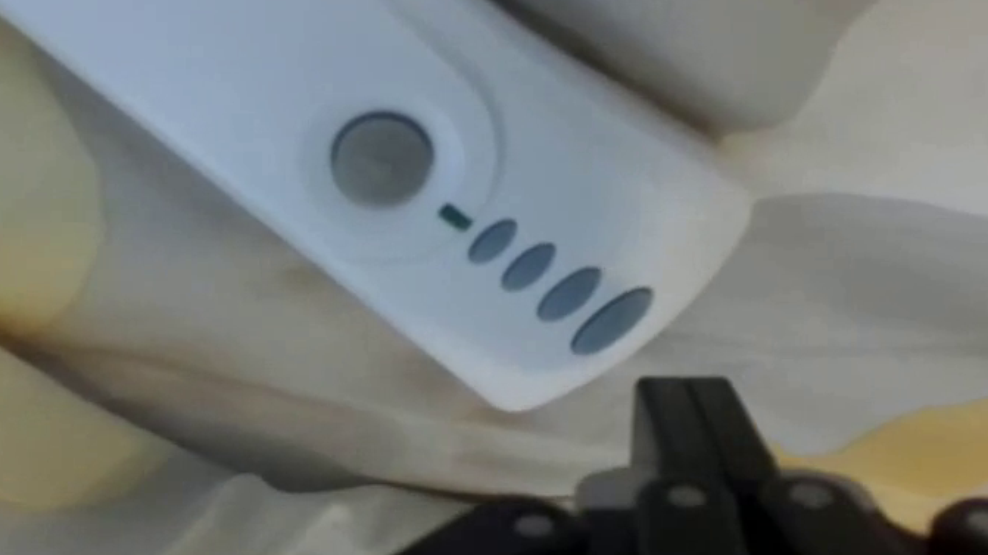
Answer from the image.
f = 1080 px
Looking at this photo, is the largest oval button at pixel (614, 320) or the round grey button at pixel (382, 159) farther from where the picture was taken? largest oval button
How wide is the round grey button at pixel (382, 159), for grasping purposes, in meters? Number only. 0.015
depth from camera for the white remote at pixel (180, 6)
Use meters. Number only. 0.145
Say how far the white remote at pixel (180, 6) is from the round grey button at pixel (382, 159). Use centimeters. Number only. 3.4
